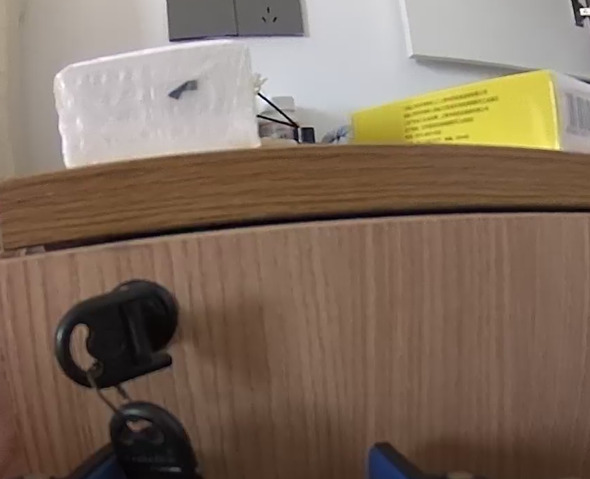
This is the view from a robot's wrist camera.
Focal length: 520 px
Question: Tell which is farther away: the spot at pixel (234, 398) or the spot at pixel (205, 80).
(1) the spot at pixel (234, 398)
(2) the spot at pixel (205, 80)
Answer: 2

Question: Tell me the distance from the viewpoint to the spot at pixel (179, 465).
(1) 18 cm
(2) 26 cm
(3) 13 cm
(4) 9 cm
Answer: 3

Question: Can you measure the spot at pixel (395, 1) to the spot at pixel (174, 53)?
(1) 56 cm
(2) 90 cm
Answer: 1

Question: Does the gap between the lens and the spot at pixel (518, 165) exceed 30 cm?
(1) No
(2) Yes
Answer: 1

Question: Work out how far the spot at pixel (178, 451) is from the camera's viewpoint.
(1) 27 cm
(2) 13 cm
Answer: 2

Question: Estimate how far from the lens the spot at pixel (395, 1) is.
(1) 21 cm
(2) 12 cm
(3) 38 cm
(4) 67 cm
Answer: 4

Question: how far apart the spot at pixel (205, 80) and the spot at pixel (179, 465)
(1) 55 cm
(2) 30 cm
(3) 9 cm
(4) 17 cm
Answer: 4

